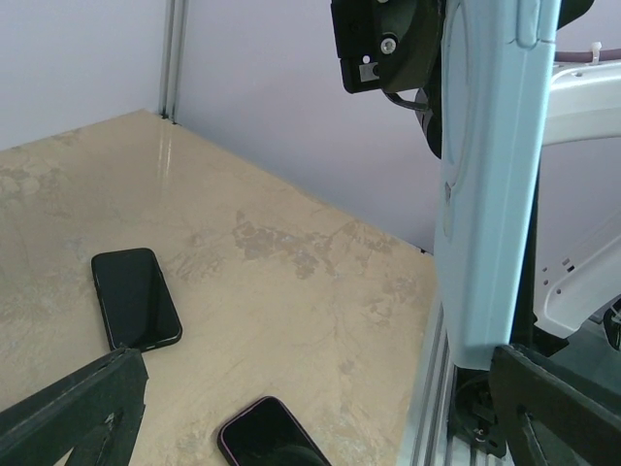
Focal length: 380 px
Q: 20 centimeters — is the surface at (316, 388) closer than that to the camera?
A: No.
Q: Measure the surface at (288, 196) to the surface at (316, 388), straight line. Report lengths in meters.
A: Approx. 0.391 meters.
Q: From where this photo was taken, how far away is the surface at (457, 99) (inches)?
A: Approx. 3.7 inches.
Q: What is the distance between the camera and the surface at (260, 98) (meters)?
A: Approx. 0.784 meters.
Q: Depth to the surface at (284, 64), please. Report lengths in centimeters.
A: Approx. 73.2 centimeters.
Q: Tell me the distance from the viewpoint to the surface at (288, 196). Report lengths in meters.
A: Approx. 0.735 meters.
